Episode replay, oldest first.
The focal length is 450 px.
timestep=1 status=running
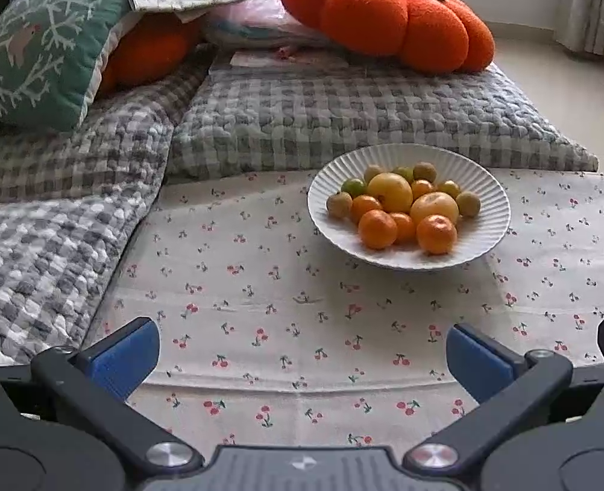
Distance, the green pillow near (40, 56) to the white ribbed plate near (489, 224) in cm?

Around 61.0cm.

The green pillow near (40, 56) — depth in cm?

50.7cm from the camera.

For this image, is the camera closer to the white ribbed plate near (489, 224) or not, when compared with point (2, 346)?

no

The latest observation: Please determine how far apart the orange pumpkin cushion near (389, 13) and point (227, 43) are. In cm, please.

Roughly 29.8cm in a straight line.

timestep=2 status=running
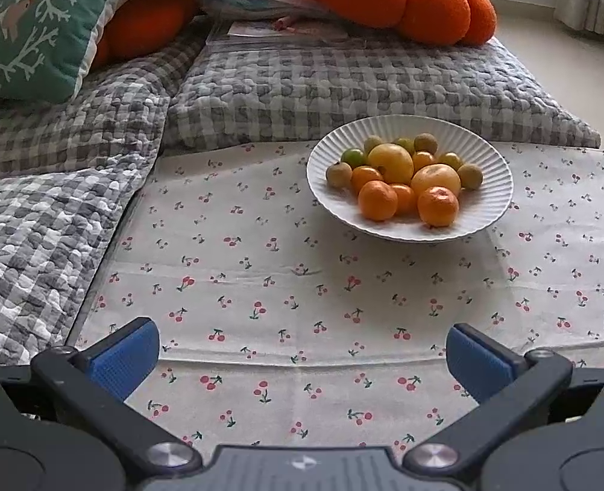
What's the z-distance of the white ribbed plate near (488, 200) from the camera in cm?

It's roughly 41.7cm from the lens.

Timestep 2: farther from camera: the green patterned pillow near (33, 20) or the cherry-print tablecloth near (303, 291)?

Farther: the green patterned pillow

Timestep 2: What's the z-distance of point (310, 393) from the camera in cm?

Around 32.6cm.

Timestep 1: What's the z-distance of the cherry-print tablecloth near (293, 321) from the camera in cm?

Its depth is about 40.0cm.

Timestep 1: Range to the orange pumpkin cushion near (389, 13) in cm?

It's about 56.2cm away.

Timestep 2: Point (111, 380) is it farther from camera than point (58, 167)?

no

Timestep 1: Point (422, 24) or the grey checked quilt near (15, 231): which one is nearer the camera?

The grey checked quilt near (15, 231) is closest.

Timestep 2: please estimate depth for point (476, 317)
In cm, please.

Approximately 36.2cm.

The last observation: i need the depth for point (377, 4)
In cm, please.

I'd estimate 54.9cm.

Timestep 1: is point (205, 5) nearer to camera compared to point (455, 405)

no

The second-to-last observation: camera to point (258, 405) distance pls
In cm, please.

Somewhere near 33.8cm.

